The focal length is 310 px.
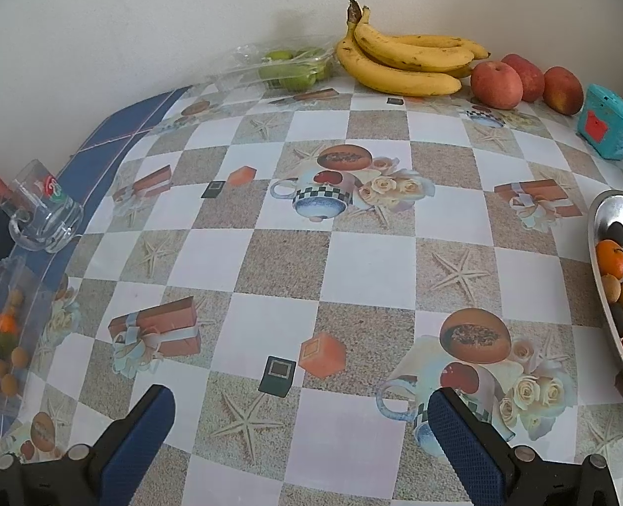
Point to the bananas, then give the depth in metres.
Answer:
[407, 59], 0.322 metres

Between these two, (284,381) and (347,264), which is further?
(347,264)

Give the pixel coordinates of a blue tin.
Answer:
[607, 122]

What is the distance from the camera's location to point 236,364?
0.19 metres

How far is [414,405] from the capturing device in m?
0.16

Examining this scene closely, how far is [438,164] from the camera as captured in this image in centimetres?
27.2

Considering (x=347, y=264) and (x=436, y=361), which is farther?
(x=347, y=264)

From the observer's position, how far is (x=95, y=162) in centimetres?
43.3

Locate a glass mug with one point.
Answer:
(44,218)

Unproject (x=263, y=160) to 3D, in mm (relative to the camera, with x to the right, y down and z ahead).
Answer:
(-50, -99, 314)

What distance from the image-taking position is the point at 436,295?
0.659ft

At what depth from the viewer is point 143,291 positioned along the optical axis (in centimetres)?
24.5

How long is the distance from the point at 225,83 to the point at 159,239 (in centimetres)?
29.4

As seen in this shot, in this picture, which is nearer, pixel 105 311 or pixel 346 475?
pixel 346 475

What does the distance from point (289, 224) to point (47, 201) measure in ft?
1.07

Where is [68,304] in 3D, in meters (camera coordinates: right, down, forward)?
(-0.268, 0.047, 0.256)

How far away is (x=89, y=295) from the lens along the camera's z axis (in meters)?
0.26

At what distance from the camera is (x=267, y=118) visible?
1.174ft

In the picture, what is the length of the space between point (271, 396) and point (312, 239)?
125 millimetres

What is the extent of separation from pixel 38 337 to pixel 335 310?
0.34 meters
